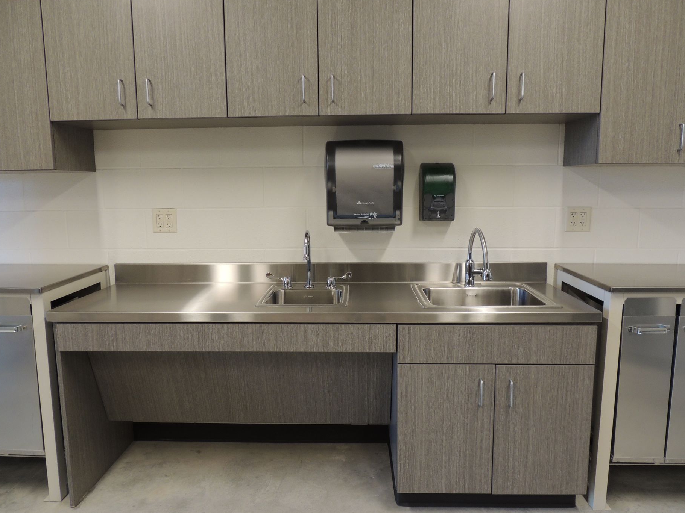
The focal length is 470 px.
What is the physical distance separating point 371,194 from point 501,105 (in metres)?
0.59

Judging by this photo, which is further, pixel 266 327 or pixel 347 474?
pixel 347 474

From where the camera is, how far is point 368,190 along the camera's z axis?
6.29 feet

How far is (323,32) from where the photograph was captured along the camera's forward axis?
1.72 metres

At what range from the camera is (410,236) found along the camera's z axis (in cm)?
215

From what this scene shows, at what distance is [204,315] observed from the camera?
163cm

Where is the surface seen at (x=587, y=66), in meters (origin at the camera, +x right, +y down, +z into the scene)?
(0.90, -0.70, 1.72)

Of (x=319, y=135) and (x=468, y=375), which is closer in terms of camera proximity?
(x=468, y=375)

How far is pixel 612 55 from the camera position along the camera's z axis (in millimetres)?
1720

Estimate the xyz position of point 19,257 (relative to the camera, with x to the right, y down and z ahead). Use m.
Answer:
(-1.55, 0.01, 2.22)

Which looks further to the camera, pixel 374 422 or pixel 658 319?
pixel 374 422

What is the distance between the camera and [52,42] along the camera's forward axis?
1.76 meters

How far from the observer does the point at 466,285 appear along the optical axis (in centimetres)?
205

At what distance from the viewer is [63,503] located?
5.89 ft

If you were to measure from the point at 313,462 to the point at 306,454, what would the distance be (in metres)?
0.07

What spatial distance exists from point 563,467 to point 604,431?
21cm

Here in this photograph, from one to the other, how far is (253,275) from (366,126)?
0.85 m

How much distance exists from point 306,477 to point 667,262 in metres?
1.89

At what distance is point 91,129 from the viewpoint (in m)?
2.08

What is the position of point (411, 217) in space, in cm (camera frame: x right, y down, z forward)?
(31, -18, 213)

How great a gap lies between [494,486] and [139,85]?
6.57ft
